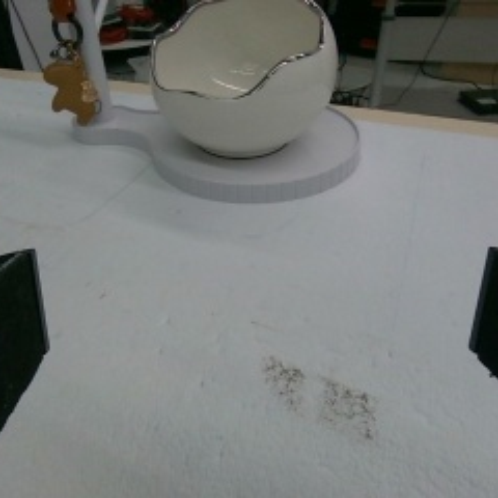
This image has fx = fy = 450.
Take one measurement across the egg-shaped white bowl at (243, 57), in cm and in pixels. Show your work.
Actual span ≈ 12.6 cm
Edge pixels: (152, 78), (335, 78)
Apparent span = 335 - 152 = 183 px
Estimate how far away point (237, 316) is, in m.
0.231
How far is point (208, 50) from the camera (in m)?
0.362
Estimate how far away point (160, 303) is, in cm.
24.2
